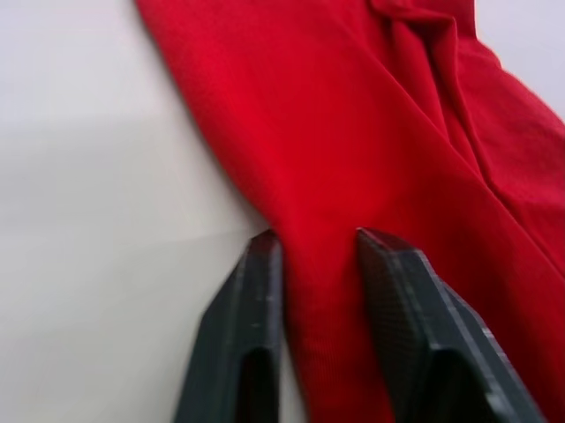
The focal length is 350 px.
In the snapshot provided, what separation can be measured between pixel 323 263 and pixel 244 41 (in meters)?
0.087

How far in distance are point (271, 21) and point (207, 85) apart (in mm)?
46

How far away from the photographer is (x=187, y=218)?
0.097m

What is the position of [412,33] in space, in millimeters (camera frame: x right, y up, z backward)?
(56, 76, -148)

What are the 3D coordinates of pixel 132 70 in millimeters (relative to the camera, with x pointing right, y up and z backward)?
(-53, 50, -122)

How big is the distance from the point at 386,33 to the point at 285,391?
0.145 meters

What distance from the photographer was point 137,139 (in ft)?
0.354

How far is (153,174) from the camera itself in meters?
0.102

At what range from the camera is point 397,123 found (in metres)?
0.120

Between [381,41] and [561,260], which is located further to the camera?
[381,41]

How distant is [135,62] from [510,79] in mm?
153

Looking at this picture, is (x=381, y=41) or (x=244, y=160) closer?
(x=244, y=160)

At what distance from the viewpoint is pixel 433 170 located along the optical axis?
11.0 cm

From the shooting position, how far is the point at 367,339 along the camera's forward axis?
0.268ft

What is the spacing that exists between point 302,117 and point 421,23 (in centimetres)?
8.2

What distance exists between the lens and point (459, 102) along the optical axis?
13.6 centimetres

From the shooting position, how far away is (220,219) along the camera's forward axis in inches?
3.88

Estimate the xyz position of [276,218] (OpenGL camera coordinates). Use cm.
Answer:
(-0.2, -0.2, -9.1)

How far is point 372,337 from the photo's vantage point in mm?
80

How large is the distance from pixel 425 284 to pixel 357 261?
0.025 metres

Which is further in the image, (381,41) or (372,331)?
(381,41)
